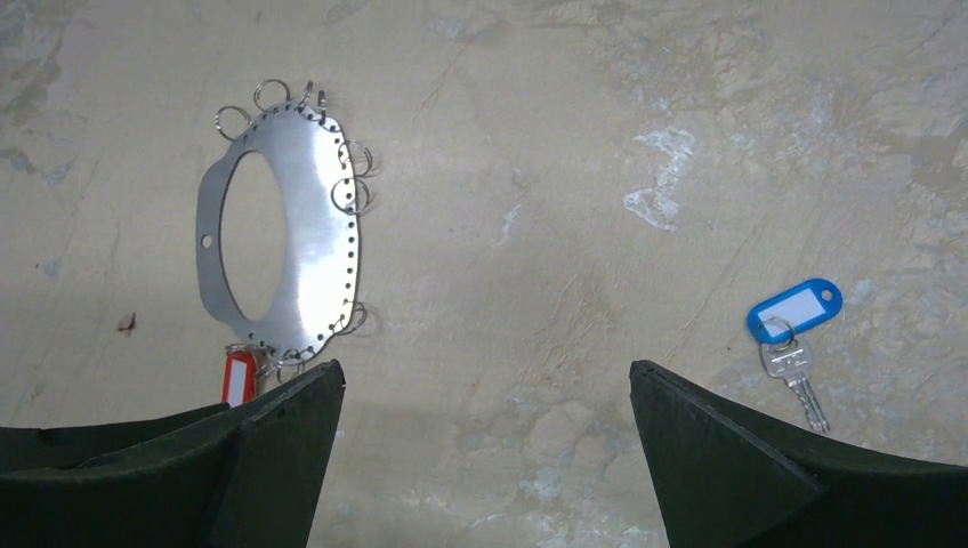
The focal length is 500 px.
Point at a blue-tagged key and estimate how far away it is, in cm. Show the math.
Location: (808, 303)
Edge pixels: (751, 332), (838, 290)
Span in pixels = √((838 − 751)² + (332 − 290)²) = 97 px
Physical span ≈ 4.9 cm
Depth = focal length × physical span / span in pixels = 500 × 4.9 / 97 = 25.3 cm
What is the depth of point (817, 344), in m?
0.254
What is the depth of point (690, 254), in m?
0.271
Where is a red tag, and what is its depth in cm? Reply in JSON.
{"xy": [240, 360], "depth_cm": 30.8}
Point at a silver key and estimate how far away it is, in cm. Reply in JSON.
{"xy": [788, 359], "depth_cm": 25.5}
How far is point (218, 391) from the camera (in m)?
0.316
